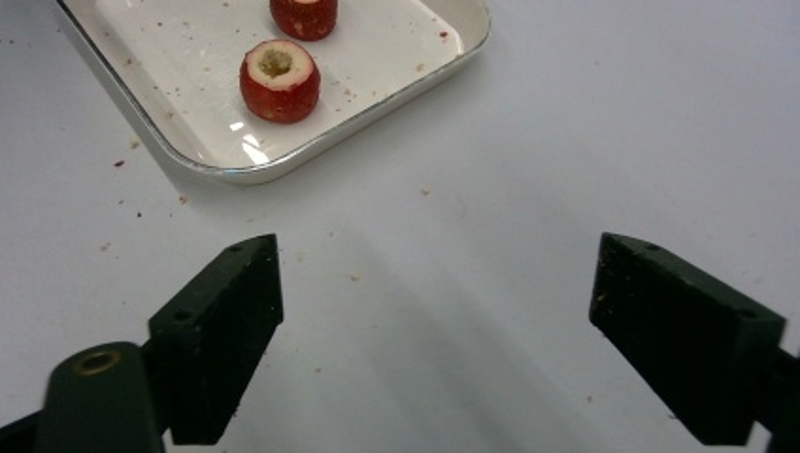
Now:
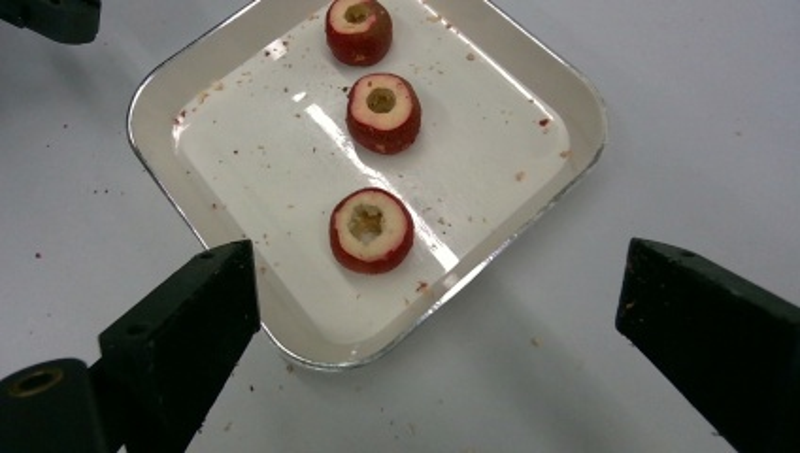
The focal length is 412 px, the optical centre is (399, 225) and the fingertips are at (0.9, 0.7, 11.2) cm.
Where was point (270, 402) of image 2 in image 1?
[157, 228]
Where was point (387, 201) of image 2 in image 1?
[297, 49]
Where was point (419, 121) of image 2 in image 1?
[336, 10]
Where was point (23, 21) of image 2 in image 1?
out of view
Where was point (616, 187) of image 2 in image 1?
[500, 87]
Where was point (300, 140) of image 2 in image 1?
[225, 22]
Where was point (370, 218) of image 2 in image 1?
[280, 66]
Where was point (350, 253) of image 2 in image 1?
[256, 81]
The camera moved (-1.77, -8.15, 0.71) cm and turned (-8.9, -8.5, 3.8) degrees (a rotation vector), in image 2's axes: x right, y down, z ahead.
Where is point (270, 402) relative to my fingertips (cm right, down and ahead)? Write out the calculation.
In image 1: (157, 228)
Lens distortion: small
With the camera's turn undone = (157, 228) rotated by (8.9, 8.5, -3.8) degrees = (230, 179)
Disparity in y = 179 - 402 = -223 px
Pixels from centre = 179 - 225 = -46 px
Depth = (focal length * move down - pixels from centre * move ahead) / disparity = (412 * (-8.15) - (-46) * 0.71) / (-223) = (-3357.8 - (-32.66)) / (-223) = -3325.14 / (-223) = 14.9 cm
Right of the camera = (x - centre x) * depth / focal length = (270 - 399) * 14.9 / 412 = -4.7 cm
Down from the camera = (y - centre y) * depth / focal length = (402 - 225) * 14.9 / 412 = 6.4 cm
Offset = (right, down, depth) - fingertips = (-4.7, 6.4, 14.9) - (0.9, 0.7, 11.2) = (-5.6, 5.7, 3.7) cm
Between the fingers? no
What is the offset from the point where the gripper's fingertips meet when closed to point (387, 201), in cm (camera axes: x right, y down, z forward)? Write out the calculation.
In image 1: (297, 49)
Lens distortion: small
With the camera's turn undone = (297, 49) rotated by (8.9, 8.5, -3.8) degrees = (340, -20)
Disparity in y = -20 - 201 = -221 px
Pixels from centre = -20 - 225 = -245 px
Depth = (focal length * move down - pixels from centre * move ahead) / disparity = (412 * (-8.15) - (-245) * 0.71) / (-221) = (-3357.8 - (-173.95)) / (-221) = -3183.85 / (-221) = 14.4 cm
Right of the camera = (x - centre x) * depth / focal length = (387 - 399) * 14.4 / 412 = -0.4 cm
Down from the camera = (y - centre y) * depth / focal length = (201 - 225) * 14.4 / 412 = -0.8 cm
Offset = (right, down, depth) - fingertips = (-0.4, -0.8, 14.4) - (0.9, 0.7, 11.2) = (-1.3, -1.5, 3.2) cm
Between the fingers? no
